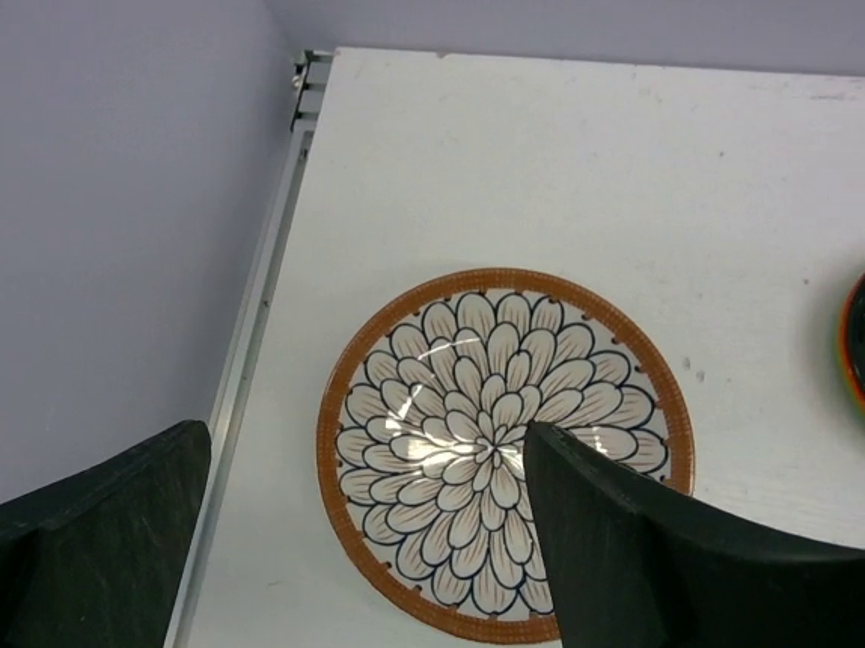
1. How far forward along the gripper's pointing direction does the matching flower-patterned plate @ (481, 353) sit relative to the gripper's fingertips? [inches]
Around 5.9 inches
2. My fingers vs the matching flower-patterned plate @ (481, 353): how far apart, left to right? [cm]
Right: 6.3 centimetres
